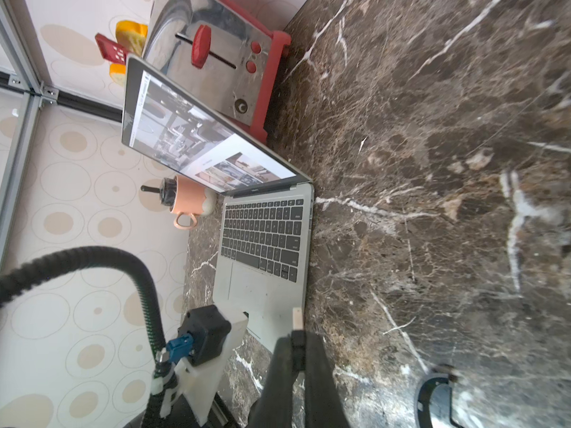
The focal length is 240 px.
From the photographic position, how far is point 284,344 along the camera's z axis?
0.087 meters

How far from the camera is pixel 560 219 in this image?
12.6 cm

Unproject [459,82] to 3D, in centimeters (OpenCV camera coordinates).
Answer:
(13.6, -9.5, 17.8)

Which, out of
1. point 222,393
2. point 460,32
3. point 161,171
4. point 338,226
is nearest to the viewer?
point 460,32

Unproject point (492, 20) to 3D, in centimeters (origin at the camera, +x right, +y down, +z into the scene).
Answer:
(15.0, -13.1, 16.4)

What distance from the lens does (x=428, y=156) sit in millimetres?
192

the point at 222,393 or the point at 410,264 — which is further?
the point at 222,393

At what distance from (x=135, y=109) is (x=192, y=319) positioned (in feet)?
0.752

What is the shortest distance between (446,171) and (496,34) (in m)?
0.094

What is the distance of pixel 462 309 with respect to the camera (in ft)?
0.525

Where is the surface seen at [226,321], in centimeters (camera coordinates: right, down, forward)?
(-4.8, 8.3, 20.2)

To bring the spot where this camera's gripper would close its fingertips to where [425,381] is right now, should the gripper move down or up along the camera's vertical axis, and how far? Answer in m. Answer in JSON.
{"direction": "down", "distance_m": 0.064}

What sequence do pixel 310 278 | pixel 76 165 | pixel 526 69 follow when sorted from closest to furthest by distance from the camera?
pixel 526 69 → pixel 310 278 → pixel 76 165

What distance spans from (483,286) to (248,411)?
37.7 centimetres

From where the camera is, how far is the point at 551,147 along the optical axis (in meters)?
0.132

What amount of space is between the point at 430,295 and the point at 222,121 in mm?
239

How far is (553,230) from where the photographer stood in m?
0.128

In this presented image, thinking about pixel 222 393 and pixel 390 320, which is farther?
pixel 222 393

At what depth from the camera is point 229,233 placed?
1.647 ft

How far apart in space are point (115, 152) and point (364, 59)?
81.1 cm

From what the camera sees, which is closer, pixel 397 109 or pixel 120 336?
pixel 397 109

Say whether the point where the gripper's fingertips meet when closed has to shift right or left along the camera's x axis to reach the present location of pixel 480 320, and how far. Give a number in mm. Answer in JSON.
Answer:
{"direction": "right", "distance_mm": 123}

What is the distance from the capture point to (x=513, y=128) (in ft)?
0.485

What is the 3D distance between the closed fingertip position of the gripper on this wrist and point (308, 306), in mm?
203

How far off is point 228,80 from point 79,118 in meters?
0.660

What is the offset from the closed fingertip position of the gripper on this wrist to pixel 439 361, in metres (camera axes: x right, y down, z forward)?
(0.106, 0.050, 0.073)

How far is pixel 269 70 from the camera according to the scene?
367mm
